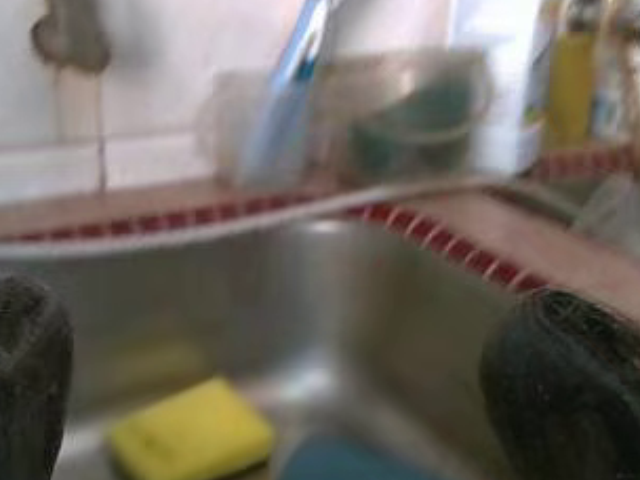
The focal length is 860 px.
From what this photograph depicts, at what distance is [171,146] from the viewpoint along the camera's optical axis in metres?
0.610

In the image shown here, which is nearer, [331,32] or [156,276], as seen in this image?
[156,276]

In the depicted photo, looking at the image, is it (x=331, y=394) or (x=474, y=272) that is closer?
(x=474, y=272)

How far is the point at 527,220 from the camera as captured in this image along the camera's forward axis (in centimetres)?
58.3

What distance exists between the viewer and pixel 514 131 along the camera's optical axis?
652 mm

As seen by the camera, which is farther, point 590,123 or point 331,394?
point 590,123

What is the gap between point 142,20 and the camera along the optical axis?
573 millimetres

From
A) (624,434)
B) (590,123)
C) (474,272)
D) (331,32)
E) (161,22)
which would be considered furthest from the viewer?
(590,123)

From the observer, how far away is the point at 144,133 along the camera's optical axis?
60.2 cm

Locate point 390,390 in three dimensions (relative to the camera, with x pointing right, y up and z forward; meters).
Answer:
(0.048, -0.104, 0.592)

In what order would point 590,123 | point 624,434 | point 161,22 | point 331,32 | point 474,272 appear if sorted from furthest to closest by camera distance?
point 590,123
point 331,32
point 161,22
point 474,272
point 624,434

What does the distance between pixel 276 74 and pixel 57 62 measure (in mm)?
146

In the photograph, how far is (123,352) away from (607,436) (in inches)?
19.52

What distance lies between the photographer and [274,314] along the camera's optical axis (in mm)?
595

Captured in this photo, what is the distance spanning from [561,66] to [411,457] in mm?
370

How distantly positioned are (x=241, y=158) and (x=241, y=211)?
0.129 feet

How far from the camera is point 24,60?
0.537m

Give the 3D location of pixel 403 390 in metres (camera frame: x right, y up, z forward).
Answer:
(0.055, -0.103, 0.585)

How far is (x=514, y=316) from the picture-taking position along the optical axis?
101 millimetres

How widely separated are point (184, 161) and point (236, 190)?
0.048 metres

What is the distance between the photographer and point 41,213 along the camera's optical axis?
0.544 meters

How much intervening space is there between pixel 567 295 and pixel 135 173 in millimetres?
534

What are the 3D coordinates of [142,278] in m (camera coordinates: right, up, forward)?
(-0.115, -0.025, 0.534)
